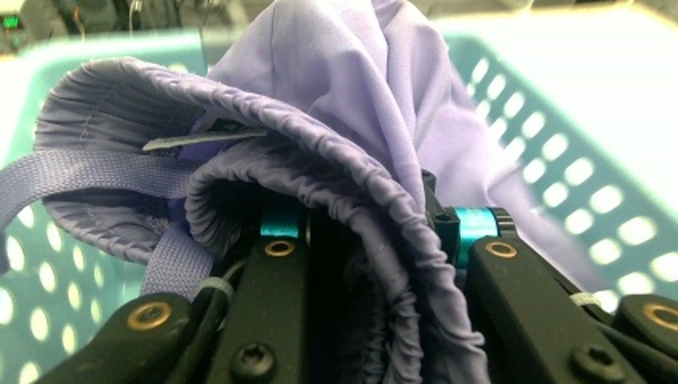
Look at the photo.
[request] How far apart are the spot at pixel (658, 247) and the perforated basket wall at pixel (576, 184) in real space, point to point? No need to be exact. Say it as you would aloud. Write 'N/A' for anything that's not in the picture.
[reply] thirty-six millimetres
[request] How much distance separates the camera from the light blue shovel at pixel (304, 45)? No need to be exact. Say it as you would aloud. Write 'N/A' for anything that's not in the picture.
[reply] N/A
